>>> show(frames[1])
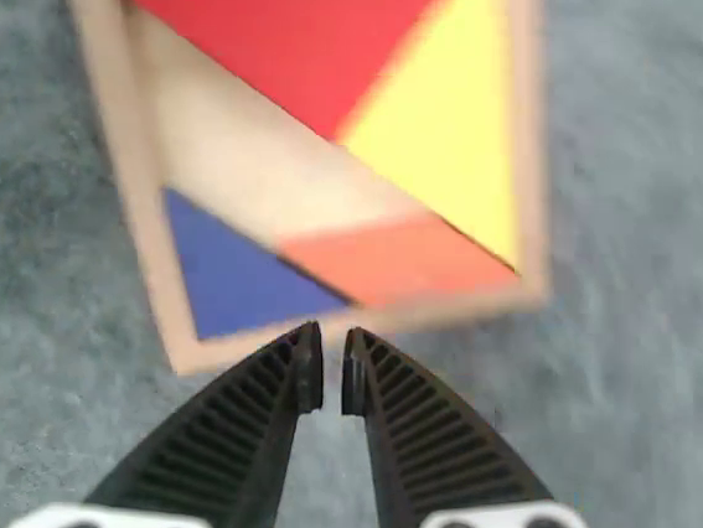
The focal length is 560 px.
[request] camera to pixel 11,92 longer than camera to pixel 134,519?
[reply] Yes.
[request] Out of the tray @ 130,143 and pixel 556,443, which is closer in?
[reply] The tray @ 130,143.
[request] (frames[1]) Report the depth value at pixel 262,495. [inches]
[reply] 3.6 inches.
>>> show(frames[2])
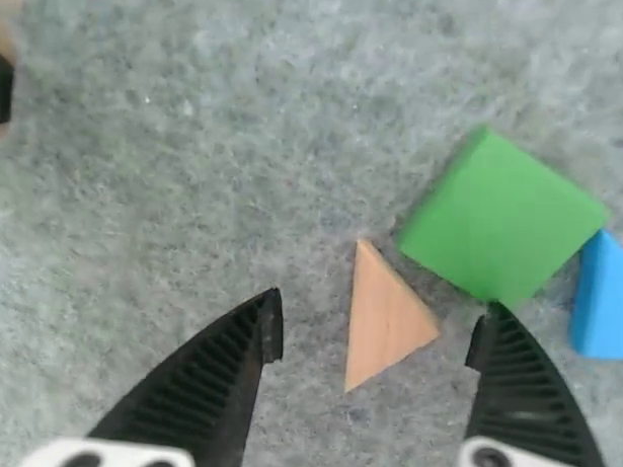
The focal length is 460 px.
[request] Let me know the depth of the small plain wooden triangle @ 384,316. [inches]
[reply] 5.0 inches.
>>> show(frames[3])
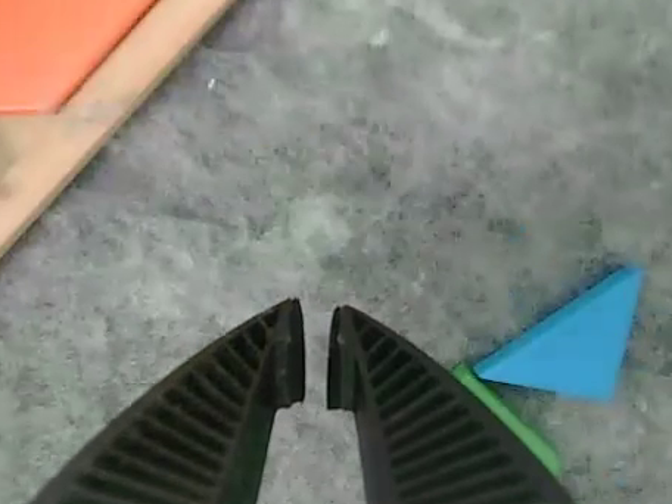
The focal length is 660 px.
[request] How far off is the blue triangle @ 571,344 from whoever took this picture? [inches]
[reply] 6.4 inches.
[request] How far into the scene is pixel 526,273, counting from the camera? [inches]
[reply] 6.5 inches.
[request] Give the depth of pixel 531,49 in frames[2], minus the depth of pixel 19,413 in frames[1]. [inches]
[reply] -3.1 inches.
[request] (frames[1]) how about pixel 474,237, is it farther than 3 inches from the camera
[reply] Yes.
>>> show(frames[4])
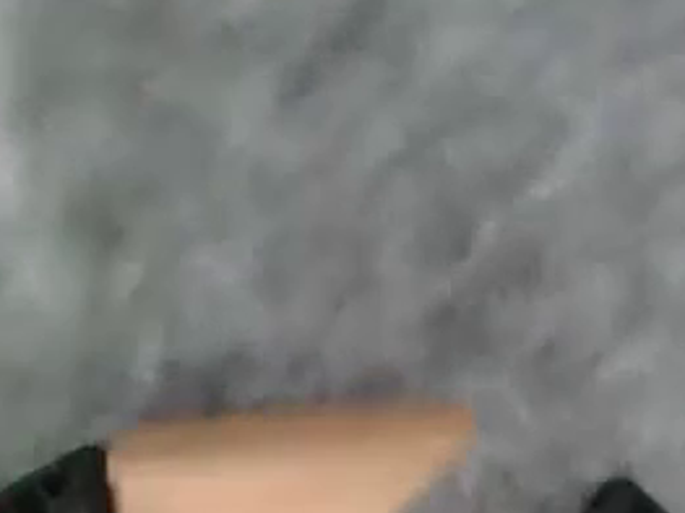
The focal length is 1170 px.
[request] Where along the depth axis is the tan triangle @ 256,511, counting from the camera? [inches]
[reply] 4.5 inches.
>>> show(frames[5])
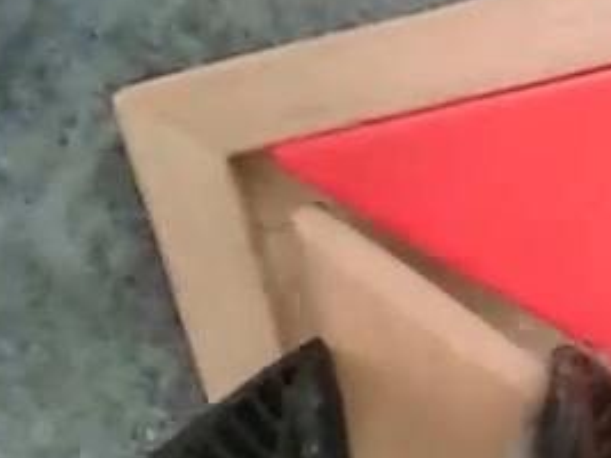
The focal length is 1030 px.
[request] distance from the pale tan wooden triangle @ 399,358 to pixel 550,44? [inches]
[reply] 1.6 inches.
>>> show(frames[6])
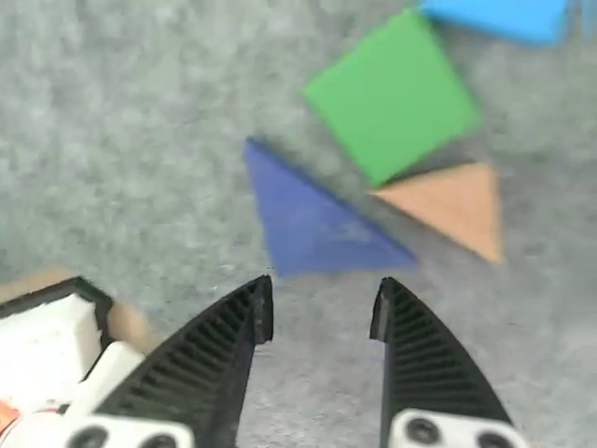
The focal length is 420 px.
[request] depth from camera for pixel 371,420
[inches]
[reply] 7.6 inches.
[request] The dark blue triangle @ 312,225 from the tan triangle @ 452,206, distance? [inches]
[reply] 1.8 inches.
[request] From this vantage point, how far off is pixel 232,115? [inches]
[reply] 5.2 inches.
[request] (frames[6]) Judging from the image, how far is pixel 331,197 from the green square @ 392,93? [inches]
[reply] 1.5 inches.
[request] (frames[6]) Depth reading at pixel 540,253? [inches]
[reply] 5.7 inches.
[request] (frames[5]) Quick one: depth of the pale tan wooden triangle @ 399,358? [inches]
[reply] 4.7 inches.
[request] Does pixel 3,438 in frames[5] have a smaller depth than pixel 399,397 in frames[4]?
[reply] No.
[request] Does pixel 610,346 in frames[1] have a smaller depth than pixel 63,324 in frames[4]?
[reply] No.
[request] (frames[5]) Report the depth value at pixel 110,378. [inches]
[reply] 5.5 inches.
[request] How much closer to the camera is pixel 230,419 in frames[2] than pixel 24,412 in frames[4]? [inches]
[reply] 1.1 inches.
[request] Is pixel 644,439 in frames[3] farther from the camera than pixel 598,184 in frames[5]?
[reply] Yes.
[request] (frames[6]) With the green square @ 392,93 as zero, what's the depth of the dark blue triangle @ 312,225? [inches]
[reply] 1.0 inches.
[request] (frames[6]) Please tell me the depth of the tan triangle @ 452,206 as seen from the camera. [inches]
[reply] 5.2 inches.
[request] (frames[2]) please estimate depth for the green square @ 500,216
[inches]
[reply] 4.3 inches.
